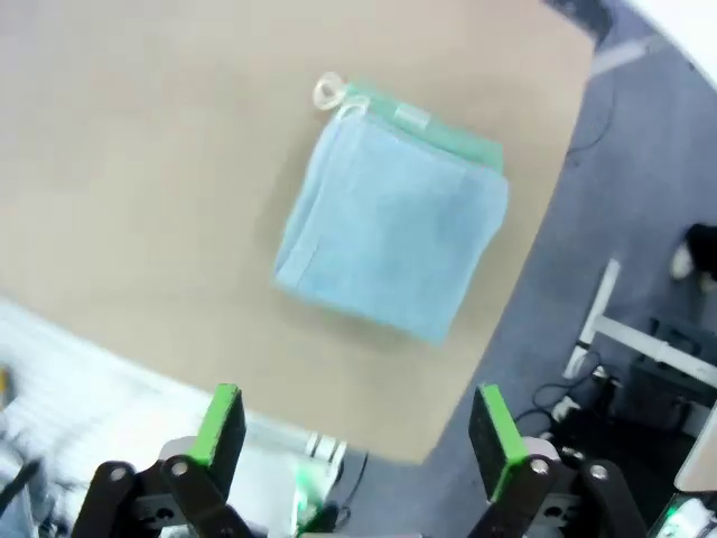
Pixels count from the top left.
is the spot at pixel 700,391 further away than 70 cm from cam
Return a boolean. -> true
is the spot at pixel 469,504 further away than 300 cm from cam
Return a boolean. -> false
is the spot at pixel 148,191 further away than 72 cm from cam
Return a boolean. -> false
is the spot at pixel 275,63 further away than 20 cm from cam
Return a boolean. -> true
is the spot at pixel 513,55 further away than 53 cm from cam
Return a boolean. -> false
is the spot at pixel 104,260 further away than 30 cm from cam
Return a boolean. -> true
